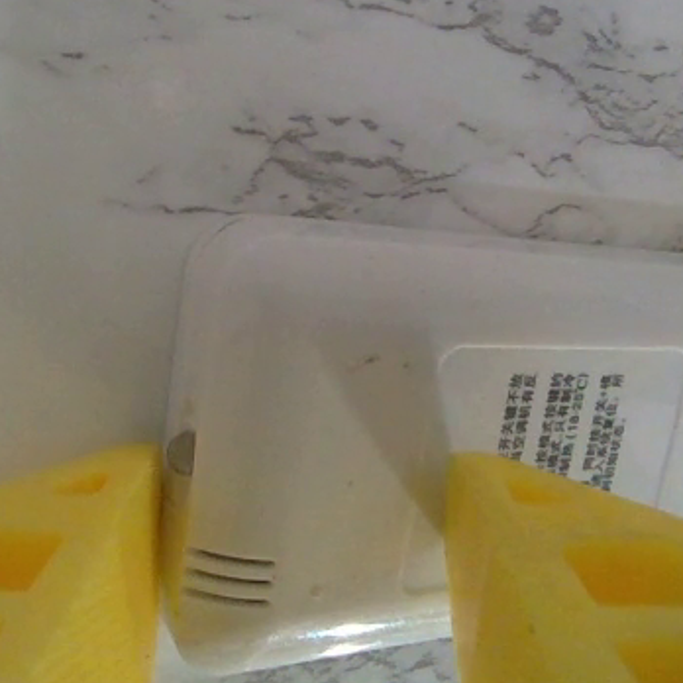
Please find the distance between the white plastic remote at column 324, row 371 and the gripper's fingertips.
Roughly 2.1 cm.
